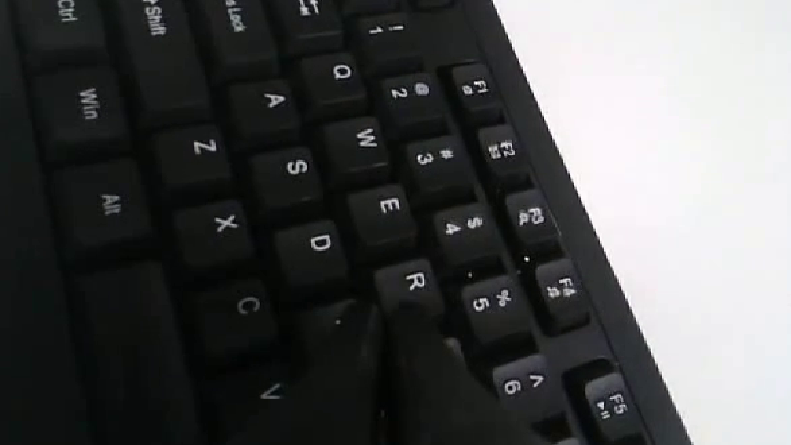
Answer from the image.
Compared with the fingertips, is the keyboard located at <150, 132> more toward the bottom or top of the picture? The keyboard located at <150, 132> is closer to the top edge than the fingertips.
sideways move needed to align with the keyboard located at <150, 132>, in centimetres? Approximately 5.1 cm left.
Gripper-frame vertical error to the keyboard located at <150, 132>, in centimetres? The gripper should go 3.6 cm up.
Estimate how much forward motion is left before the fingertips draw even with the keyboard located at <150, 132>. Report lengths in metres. Close to 0.044 m.
